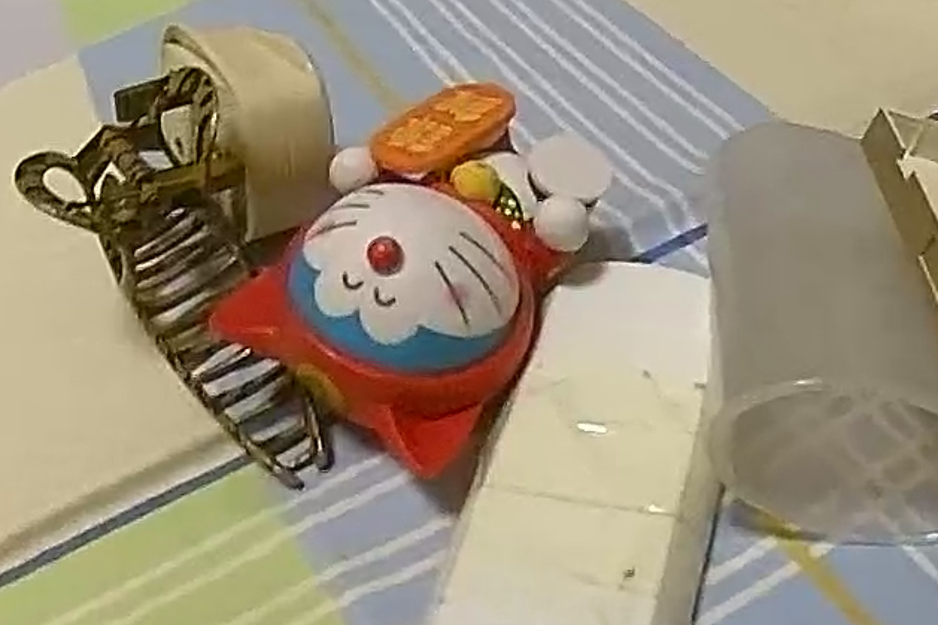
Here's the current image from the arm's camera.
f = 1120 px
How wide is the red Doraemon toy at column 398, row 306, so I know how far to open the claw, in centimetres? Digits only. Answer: 4.0
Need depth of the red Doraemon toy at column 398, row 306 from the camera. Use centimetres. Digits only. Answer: 17.8
